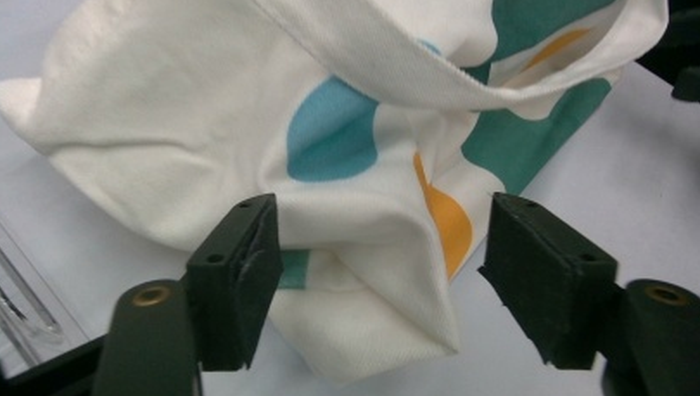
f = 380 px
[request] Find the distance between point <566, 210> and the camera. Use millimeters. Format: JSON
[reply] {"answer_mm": 261}
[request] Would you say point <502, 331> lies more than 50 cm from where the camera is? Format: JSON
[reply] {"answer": false}
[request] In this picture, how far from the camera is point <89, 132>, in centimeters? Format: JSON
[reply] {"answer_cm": 13.2}
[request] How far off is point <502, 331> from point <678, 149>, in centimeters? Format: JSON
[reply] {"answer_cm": 26.5}
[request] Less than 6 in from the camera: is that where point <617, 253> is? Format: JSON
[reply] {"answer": false}
